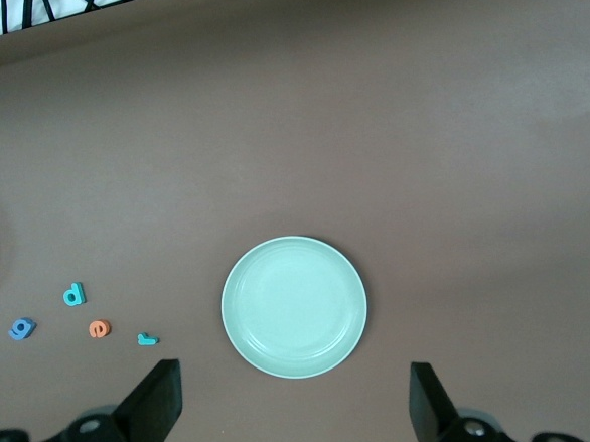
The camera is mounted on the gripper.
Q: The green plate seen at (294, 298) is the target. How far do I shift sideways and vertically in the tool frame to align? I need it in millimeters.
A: left by 28 mm and down by 82 mm
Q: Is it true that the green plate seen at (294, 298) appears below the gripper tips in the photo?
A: no
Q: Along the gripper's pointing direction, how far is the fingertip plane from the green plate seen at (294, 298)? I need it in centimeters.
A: approximately 38 cm
